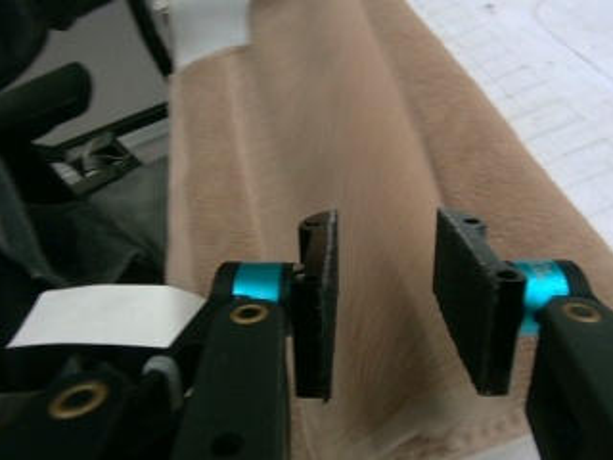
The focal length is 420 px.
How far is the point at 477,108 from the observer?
0.230 metres

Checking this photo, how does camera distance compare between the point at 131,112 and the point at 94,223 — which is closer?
the point at 94,223

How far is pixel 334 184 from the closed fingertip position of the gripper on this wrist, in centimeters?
12.1

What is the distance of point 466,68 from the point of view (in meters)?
0.276

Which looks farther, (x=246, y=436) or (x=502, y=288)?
(x=502, y=288)

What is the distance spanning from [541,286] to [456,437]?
0.079 m

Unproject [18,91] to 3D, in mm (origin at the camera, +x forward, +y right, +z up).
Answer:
(467, -303, 147)

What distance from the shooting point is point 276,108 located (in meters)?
0.301

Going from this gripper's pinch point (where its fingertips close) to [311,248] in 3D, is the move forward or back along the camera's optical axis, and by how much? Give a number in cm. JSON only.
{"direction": "back", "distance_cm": 2.3}

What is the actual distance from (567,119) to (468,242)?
19.3 centimetres

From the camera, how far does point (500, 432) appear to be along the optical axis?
0.129 meters

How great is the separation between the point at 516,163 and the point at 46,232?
365 millimetres

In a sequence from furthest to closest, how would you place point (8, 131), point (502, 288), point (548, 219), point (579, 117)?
point (8, 131), point (579, 117), point (548, 219), point (502, 288)

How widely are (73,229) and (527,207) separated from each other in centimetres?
35.7

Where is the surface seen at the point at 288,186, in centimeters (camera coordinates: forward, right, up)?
(25.4, -1.0, 2.6)

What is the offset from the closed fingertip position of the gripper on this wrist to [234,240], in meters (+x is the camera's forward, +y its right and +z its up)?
(0.133, -0.060, 0.000)

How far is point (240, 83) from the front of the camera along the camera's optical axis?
33.7 centimetres

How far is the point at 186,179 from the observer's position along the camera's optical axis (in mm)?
288

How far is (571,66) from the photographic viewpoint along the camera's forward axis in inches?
9.72

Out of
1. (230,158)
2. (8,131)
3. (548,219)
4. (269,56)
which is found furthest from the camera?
(8,131)

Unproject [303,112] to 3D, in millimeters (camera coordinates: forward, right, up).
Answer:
(279, -1, 79)

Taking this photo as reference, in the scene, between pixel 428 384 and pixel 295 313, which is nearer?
pixel 295 313

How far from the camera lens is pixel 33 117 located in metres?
0.446

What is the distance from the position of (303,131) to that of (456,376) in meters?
0.185

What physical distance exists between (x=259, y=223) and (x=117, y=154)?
1.235m

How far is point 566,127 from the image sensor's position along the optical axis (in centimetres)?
22.4

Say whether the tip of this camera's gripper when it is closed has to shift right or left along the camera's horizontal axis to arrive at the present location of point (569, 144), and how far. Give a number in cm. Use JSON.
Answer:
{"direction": "right", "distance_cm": 12.6}
